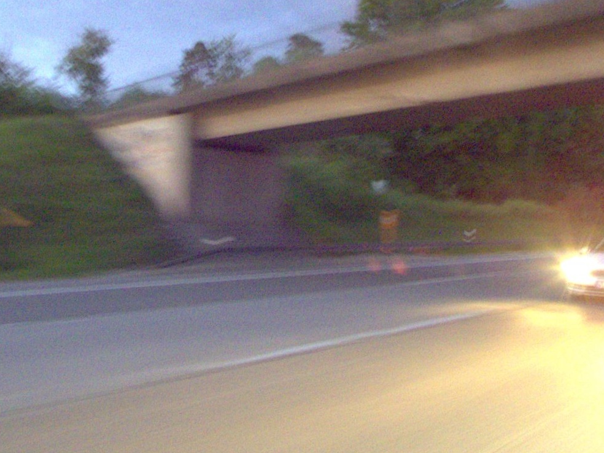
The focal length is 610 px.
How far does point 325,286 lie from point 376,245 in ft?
46.3

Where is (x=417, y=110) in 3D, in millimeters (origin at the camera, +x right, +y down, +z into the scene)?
(3504, -3469, 19957)

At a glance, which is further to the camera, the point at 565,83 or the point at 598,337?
the point at 565,83

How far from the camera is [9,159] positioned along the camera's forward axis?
21.5m

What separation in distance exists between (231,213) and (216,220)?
0.82 m

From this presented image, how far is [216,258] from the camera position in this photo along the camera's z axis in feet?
73.4

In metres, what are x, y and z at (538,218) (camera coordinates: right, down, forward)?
(20.72, -0.70, 59.64)

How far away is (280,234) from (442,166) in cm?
4075

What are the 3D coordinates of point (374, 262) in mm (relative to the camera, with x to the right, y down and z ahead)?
(2951, 1459, 26980)

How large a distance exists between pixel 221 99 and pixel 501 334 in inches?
597

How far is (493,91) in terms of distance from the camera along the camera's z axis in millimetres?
17320

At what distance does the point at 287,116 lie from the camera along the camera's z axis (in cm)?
2123

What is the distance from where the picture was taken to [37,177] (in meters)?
21.5

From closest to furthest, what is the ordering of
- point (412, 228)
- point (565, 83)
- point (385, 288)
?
1. point (385, 288)
2. point (565, 83)
3. point (412, 228)

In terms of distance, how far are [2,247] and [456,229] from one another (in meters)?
33.1

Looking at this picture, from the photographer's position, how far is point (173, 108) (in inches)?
918

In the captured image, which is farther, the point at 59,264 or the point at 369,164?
the point at 369,164

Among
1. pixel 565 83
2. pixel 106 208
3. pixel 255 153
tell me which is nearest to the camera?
pixel 565 83

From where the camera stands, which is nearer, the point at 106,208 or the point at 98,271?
the point at 98,271

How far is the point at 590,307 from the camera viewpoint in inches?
500

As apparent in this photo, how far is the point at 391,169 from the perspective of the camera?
63.4m

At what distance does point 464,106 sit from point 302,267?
24.3 feet

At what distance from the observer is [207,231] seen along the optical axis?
23535 mm
